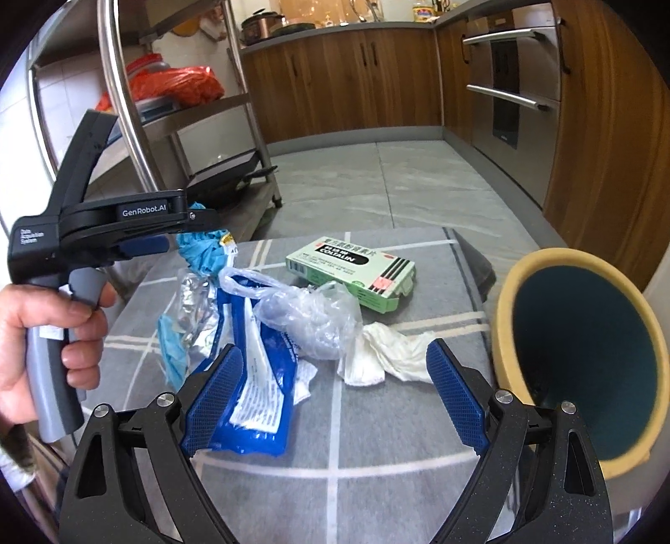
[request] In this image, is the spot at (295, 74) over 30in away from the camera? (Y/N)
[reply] Y
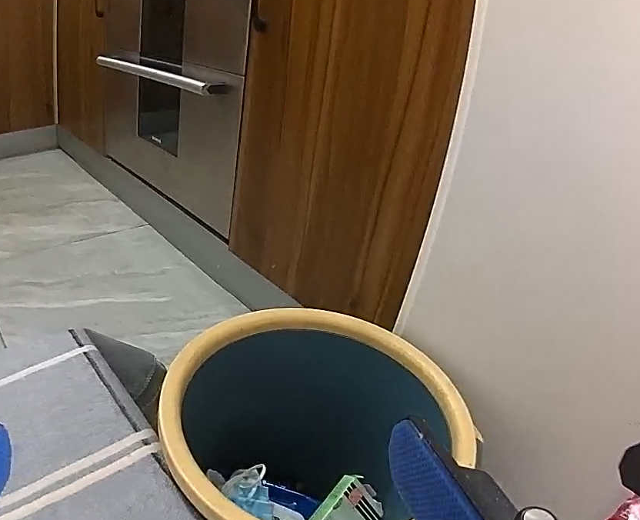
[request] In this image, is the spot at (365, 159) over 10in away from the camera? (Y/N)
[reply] Y
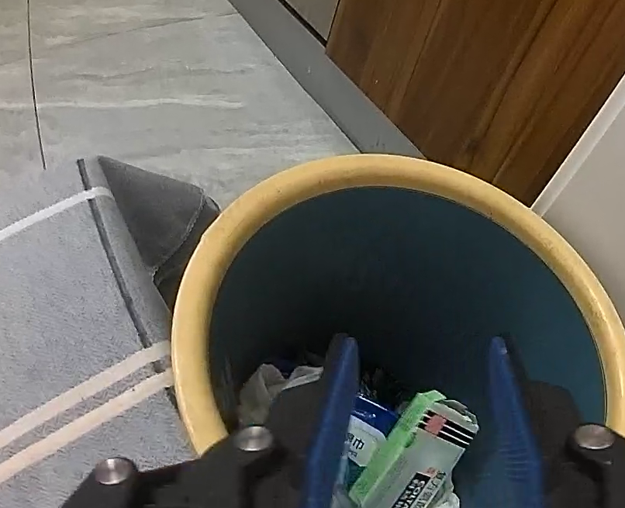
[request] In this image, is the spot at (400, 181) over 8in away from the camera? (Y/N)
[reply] Y
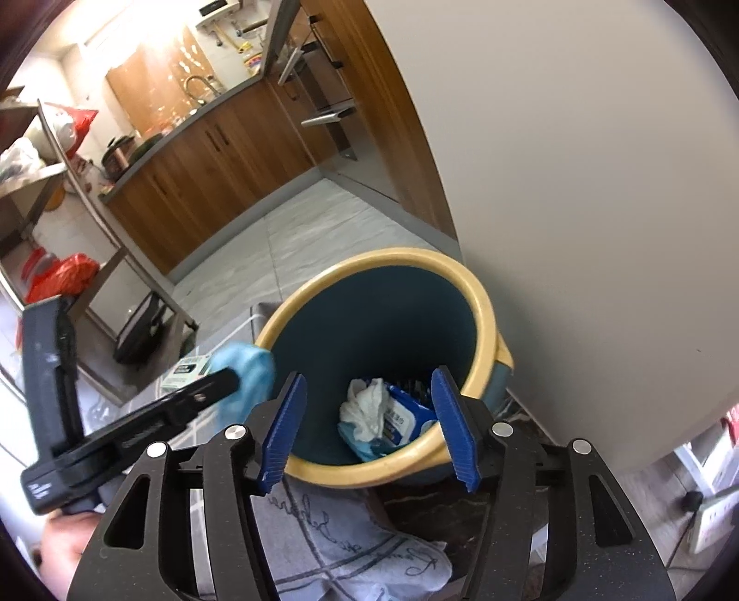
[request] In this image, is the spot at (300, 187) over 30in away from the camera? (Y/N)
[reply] Y
